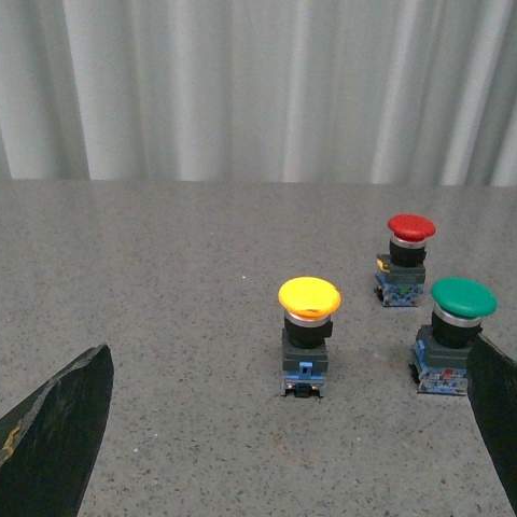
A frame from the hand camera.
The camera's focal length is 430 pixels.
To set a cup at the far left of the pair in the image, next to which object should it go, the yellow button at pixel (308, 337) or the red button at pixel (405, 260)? the yellow button
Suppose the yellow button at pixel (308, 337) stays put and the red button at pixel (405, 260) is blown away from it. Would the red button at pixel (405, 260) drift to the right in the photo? yes
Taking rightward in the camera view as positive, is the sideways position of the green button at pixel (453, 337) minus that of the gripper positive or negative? positive
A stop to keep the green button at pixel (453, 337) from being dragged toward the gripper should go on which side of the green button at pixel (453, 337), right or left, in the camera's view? left
